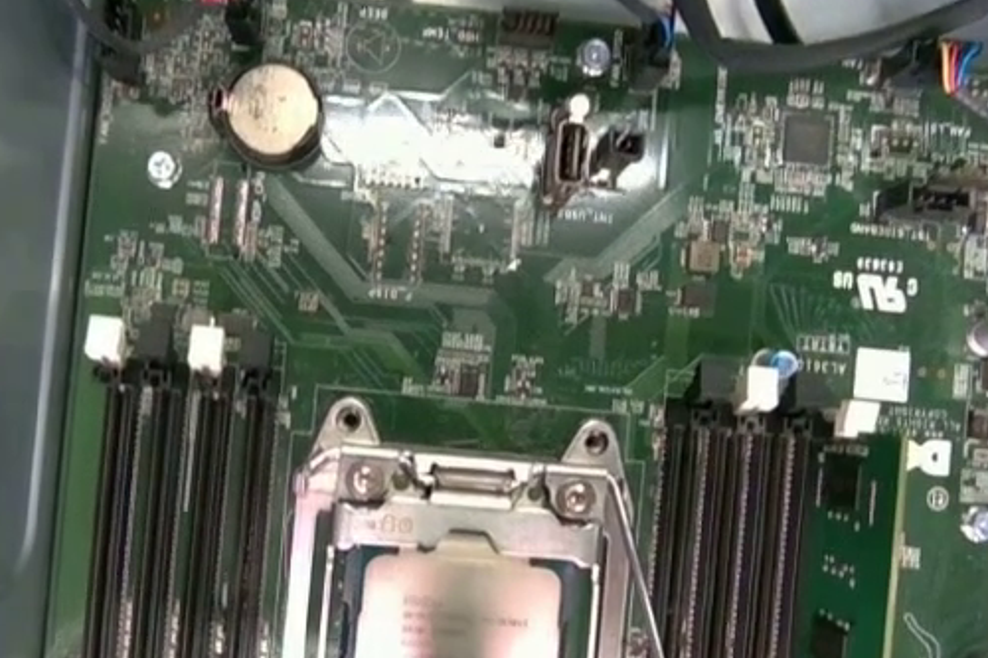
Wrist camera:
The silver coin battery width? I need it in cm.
2.4cm.

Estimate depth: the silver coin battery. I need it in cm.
17.0cm.

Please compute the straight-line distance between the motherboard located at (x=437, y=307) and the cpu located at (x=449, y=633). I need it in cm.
7.1cm.

